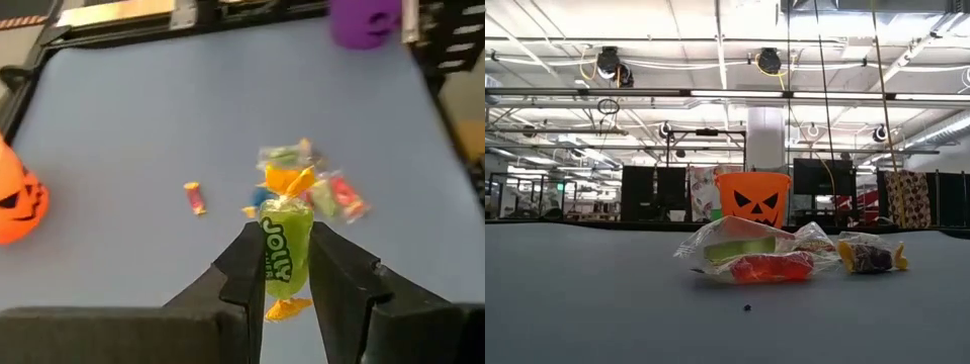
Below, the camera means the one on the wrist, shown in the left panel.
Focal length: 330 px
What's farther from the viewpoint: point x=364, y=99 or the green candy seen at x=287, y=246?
Point x=364, y=99
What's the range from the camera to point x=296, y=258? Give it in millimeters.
About 108 mm
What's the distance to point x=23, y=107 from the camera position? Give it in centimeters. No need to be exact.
About 63 cm
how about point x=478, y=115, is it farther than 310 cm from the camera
No
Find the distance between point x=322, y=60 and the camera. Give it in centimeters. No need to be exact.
About 58 cm
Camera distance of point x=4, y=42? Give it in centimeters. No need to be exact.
About 242 cm
